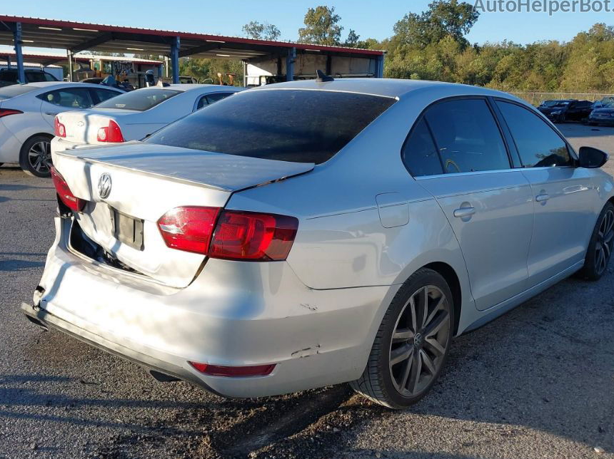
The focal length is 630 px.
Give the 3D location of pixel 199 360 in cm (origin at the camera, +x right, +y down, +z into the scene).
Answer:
(-43, 53, 255)

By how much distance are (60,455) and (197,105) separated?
22.2 feet

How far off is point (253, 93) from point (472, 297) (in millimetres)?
1866

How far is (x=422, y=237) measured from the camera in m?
3.10

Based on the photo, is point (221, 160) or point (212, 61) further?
point (212, 61)

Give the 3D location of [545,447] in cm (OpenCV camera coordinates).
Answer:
(113, 103, 295)

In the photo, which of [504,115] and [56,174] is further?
[504,115]

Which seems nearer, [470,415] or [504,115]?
[470,415]

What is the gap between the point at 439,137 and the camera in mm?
3593

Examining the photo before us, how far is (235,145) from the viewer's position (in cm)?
332

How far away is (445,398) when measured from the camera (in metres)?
3.40

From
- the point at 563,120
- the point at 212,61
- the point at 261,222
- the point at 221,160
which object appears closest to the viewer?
the point at 261,222

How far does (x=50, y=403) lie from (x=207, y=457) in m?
0.95

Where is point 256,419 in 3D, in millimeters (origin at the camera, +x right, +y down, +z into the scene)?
(-247, 933, 3084)

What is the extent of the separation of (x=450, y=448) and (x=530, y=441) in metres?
0.42

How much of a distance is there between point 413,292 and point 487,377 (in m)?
0.96

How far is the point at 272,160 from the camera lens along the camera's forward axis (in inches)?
119

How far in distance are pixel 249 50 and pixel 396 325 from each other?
3233 cm

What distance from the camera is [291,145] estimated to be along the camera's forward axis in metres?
3.17

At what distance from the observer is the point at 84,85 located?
1078 cm

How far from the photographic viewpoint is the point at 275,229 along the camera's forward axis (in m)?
2.54

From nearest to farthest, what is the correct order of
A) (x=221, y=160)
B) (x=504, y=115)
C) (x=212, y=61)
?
(x=221, y=160)
(x=504, y=115)
(x=212, y=61)

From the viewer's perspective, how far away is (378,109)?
3.39 metres
